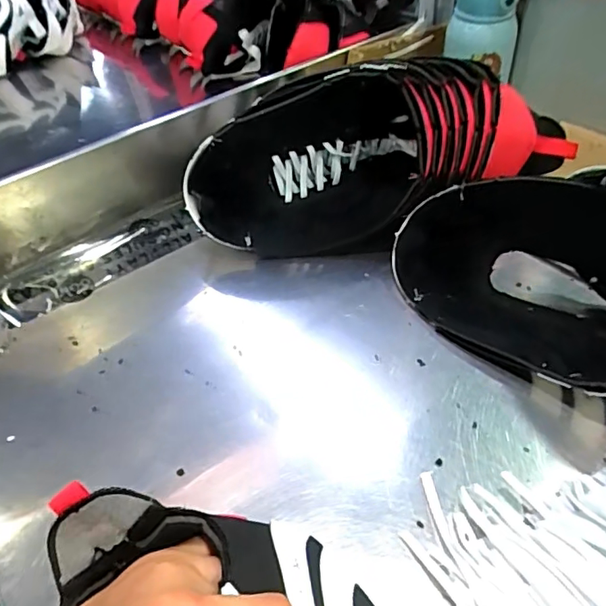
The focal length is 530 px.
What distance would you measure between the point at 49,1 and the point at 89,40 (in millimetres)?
138

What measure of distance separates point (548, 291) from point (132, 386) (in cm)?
36.7

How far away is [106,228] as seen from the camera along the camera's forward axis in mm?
568

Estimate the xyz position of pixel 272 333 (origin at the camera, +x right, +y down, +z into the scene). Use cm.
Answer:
(-2.6, 2.6, 45.9)

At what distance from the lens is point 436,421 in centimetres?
37.7

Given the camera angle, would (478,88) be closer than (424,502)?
No

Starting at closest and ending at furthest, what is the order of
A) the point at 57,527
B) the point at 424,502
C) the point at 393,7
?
1. the point at 57,527
2. the point at 424,502
3. the point at 393,7

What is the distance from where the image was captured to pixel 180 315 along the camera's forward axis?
0.483 metres

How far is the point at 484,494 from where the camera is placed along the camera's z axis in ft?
1.041

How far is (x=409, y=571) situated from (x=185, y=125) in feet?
1.507

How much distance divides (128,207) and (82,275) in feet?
0.322

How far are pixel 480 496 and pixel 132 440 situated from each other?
24.6 centimetres

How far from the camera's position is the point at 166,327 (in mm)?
472

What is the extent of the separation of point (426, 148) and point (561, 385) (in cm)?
22.7

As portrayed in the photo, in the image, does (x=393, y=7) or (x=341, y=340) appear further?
(x=393, y=7)

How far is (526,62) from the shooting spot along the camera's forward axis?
666 millimetres

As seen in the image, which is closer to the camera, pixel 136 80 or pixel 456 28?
pixel 456 28

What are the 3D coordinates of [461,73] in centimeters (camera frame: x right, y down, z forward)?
(14.8, -21.5, 49.6)

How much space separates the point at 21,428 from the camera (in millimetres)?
404

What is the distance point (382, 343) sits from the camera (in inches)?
17.22

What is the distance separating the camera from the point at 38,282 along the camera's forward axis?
0.522 meters

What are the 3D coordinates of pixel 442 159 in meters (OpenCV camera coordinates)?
(0.129, -0.133, 0.489)

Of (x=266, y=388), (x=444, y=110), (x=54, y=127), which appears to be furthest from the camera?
(x=54, y=127)
